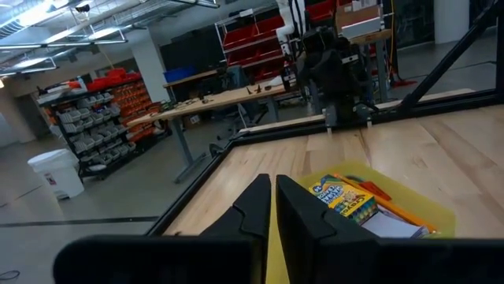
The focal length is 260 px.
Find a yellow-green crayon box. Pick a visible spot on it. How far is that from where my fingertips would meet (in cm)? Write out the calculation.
Where the fingertips would meet: at (277, 189), depth ≈ 11.0 cm
Yellow-green crayon box: at (352, 202), depth ≈ 36.7 cm
Forward = object depth - fingertip depth = 36.7 - 11.0 = 25.7 cm
Right of the fingertips ≈ 13.2 cm
Down from the fingertips ≈ 6.5 cm
Straight-line distance = √(forward² + right² + down²) = √(25.7² + 13.2² + 6.5²) = 29.6 cm
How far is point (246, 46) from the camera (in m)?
4.236
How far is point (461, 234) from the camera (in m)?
0.307
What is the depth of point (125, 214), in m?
2.727
